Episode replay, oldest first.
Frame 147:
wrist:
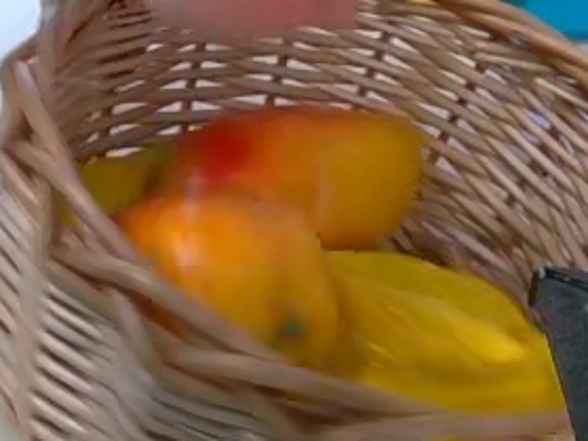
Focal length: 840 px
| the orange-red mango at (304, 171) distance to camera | 272 mm |
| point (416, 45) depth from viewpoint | 297 mm |
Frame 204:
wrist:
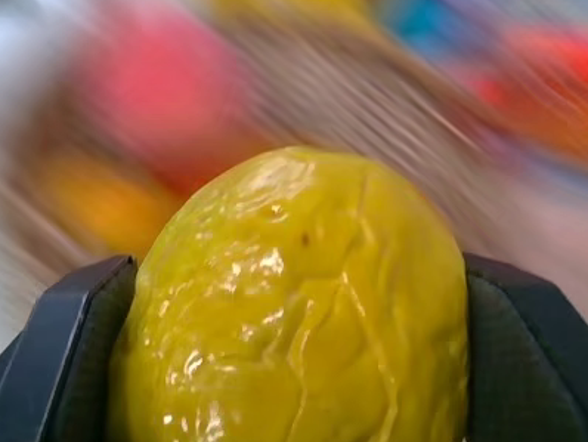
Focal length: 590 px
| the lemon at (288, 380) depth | 66 mm |
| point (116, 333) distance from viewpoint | 79 mm |
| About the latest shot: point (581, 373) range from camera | 66 mm |
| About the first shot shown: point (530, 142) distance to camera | 283 mm |
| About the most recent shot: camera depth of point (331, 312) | 71 mm |
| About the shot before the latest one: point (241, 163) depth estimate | 267 mm |
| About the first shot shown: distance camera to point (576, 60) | 260 mm |
